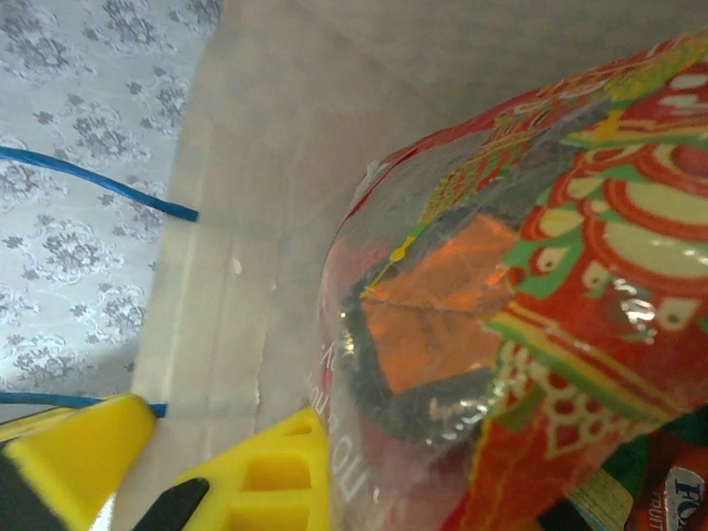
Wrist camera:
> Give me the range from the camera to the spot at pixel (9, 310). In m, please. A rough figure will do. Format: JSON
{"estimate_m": 0.40}
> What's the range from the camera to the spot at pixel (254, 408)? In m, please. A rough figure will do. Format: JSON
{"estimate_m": 0.18}
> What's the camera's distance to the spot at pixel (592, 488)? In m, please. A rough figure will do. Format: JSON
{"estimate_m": 0.19}
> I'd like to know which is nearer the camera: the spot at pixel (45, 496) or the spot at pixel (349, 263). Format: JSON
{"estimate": "spot at pixel (349, 263)"}
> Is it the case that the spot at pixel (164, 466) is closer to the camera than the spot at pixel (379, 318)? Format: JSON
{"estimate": false}
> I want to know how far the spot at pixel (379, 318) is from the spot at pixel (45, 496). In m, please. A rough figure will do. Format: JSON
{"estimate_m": 0.12}
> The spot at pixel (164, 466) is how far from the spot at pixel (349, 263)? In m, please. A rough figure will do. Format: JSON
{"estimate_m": 0.13}
